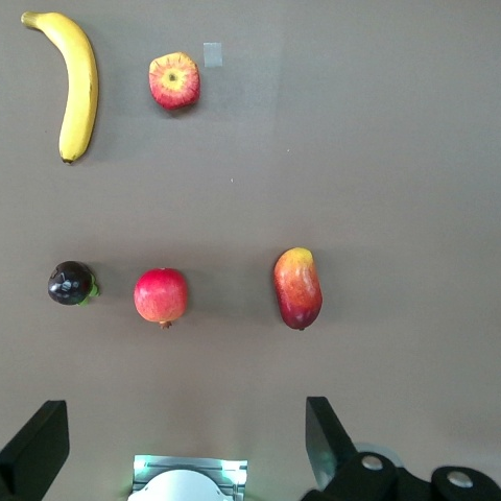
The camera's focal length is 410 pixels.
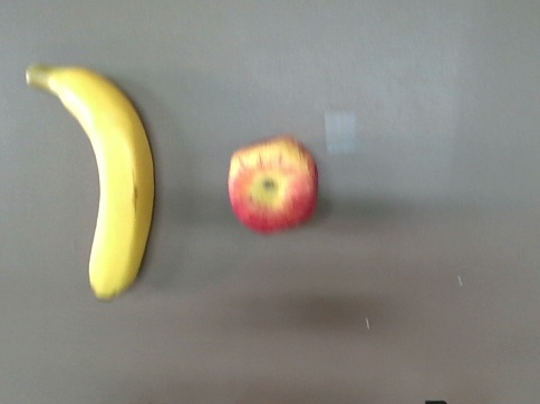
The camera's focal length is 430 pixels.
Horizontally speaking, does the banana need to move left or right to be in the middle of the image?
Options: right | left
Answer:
right
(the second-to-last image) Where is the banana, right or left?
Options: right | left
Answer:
left
